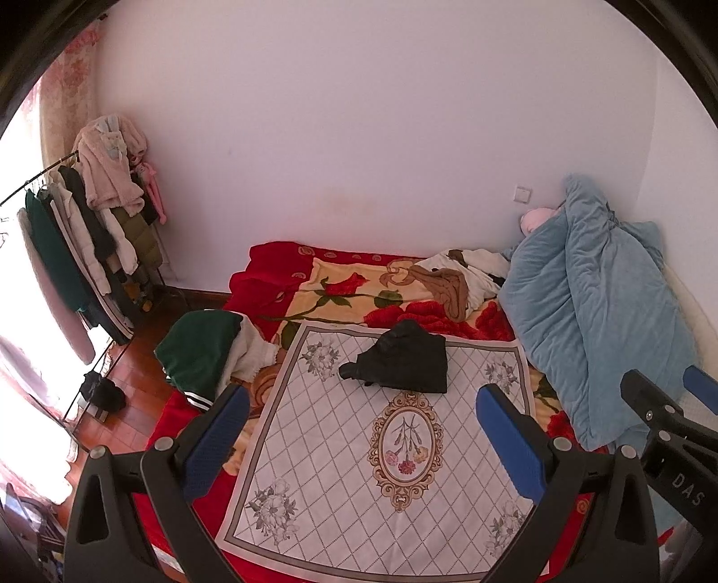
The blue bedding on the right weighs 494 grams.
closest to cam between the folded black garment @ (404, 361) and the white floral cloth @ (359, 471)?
white floral cloth
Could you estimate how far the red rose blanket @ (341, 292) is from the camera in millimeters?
1149
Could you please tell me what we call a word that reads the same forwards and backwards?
A palindrome.
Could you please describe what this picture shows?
The picture shows a room with robot grippers in front of a patterned cloth with a dark garment on it, a red floral blanket beneath, a pile of blue bedding on the right and a clothes rack on the left.
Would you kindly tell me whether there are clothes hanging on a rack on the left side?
Yes, several clothes are hanging on a rack on the left.
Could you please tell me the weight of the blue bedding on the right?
The blue bedding on the right weighs 494 grams.
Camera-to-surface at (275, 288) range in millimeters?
1142
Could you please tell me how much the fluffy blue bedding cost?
Sorry, the photo can't tell me that.
